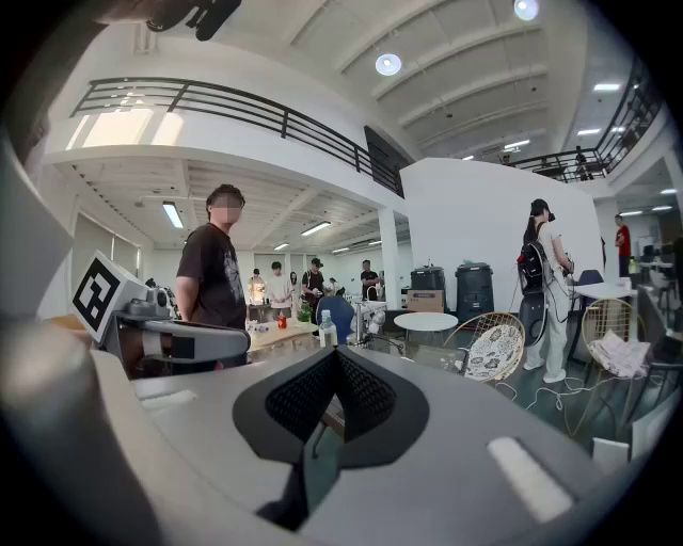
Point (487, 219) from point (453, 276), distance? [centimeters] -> 128.9 cm.
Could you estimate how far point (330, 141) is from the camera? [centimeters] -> 248.2 cm.
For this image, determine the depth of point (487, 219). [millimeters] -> 2326 mm.
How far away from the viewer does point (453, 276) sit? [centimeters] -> 280.9 cm.
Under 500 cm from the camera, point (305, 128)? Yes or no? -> Yes.
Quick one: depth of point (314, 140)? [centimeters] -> 225.1 cm.
